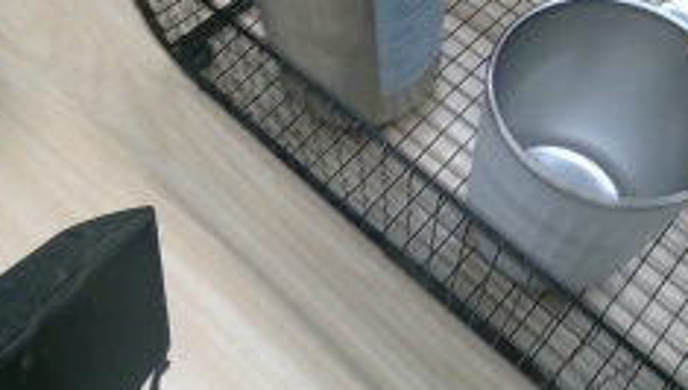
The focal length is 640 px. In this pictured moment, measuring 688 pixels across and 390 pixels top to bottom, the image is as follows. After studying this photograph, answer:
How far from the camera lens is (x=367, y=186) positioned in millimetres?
321

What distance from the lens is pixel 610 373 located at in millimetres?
268

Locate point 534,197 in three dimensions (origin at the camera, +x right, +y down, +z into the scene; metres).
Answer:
(0.064, 0.001, 0.209)

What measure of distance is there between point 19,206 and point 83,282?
29.8cm

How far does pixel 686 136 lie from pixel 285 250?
0.611 ft

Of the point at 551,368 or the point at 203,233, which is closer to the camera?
the point at 551,368

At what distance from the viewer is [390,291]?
0.975 ft

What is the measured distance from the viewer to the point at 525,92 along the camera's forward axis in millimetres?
274

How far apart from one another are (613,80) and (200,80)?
0.213m

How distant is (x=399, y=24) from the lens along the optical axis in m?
0.262

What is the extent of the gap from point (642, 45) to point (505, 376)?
0.496 feet

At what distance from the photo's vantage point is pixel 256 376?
11.29 inches

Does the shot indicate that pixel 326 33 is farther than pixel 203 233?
No

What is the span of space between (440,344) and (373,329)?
3.1 centimetres

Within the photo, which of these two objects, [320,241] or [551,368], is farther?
[320,241]

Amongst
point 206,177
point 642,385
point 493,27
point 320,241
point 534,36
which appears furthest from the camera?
point 493,27

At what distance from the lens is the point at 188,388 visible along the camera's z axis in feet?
0.942

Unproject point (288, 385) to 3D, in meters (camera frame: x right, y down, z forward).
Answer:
(-0.023, 0.083, 0.283)

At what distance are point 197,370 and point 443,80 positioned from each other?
0.630ft

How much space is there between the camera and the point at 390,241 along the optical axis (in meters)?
0.303

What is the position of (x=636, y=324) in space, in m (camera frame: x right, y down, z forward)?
(0.133, 0.059, 0.277)

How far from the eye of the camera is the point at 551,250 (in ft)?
0.755

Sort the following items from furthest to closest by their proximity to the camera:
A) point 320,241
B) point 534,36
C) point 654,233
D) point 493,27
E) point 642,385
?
point 493,27 → point 320,241 → point 642,385 → point 534,36 → point 654,233
